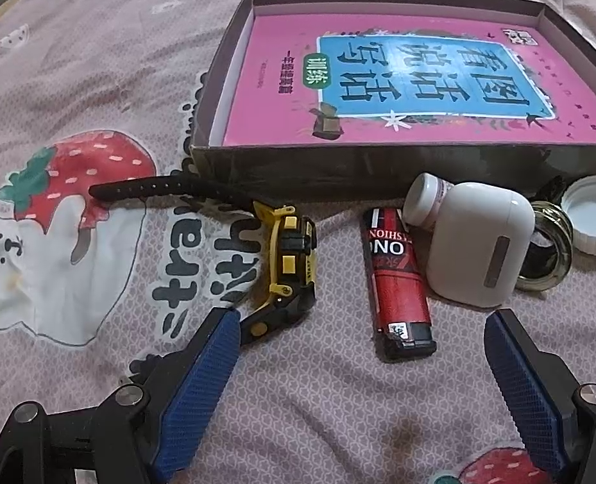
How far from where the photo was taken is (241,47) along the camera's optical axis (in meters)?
0.281

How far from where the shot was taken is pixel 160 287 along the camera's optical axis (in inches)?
7.04

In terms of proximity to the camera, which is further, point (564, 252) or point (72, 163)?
point (72, 163)

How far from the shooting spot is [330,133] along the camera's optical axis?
0.745ft

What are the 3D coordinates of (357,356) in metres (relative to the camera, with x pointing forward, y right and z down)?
(0.162, 0.024, 0.049)

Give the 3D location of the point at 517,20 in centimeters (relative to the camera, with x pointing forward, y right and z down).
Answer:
(30.9, 21.5, -22.4)

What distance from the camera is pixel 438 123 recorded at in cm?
22.7

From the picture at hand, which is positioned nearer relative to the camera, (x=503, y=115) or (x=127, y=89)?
(x=503, y=115)

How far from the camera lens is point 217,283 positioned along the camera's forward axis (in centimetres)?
18.0

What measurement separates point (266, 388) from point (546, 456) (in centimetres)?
11.6

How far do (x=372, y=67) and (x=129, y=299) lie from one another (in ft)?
0.735

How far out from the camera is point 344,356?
16.2 centimetres

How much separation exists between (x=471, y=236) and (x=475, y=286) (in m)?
0.025

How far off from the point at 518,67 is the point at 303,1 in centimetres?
20.2

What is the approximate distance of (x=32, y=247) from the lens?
7.62 inches

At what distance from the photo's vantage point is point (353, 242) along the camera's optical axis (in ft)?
0.636

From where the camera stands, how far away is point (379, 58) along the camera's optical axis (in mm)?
274

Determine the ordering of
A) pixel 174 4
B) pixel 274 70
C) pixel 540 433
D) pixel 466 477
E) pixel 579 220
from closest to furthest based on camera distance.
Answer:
pixel 540 433
pixel 466 477
pixel 579 220
pixel 274 70
pixel 174 4

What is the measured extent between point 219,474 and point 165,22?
371 mm

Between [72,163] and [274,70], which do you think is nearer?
[72,163]

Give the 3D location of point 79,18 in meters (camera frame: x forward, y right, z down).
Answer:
(0.353, -0.266, -0.243)

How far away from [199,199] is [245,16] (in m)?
0.187

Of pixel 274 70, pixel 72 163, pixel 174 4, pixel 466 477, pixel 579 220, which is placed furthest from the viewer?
pixel 174 4
